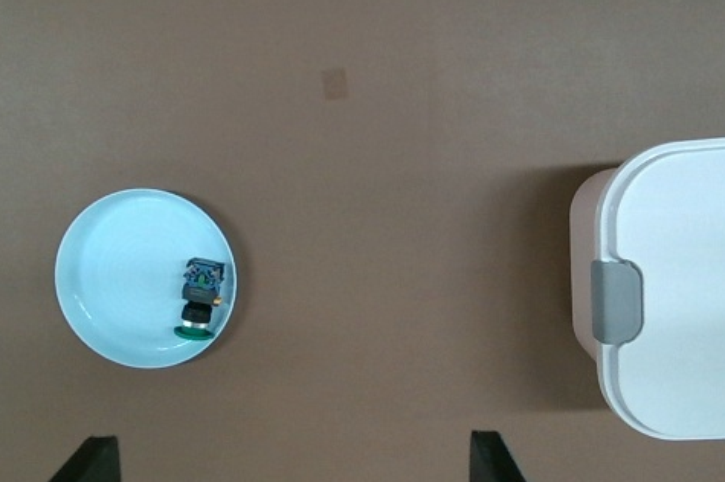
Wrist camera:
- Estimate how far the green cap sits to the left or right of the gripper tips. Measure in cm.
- 12.4cm to the left, approximately.
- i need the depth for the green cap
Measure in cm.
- I'd estimate 58.4cm.
